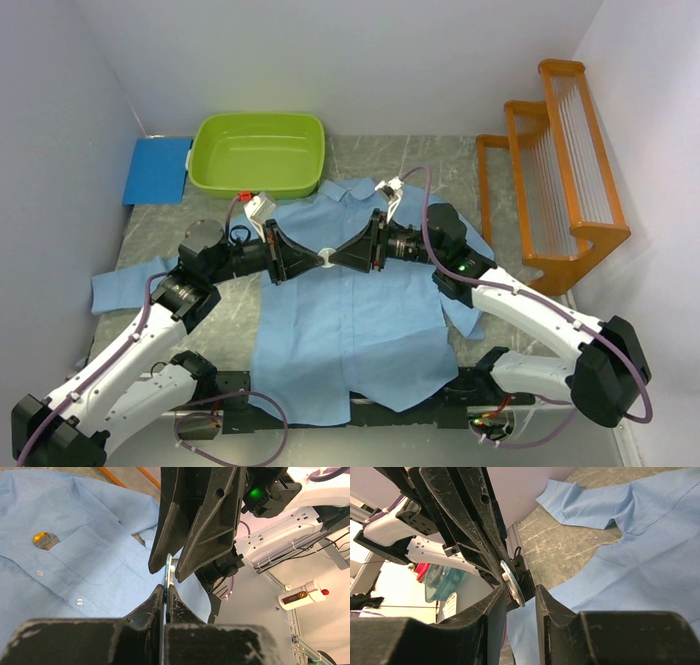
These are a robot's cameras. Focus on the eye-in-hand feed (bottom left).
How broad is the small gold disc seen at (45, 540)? Looks like 41 mm.
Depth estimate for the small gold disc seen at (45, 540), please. 366 mm from the camera.
